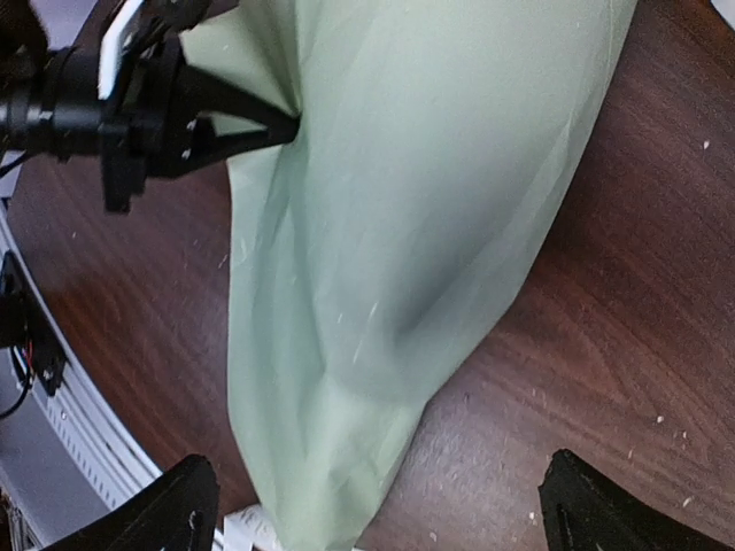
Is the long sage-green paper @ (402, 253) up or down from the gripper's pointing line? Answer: up
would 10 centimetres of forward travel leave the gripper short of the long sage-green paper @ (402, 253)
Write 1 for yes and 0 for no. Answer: 0
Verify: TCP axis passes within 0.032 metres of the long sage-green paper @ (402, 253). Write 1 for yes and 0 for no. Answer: 0
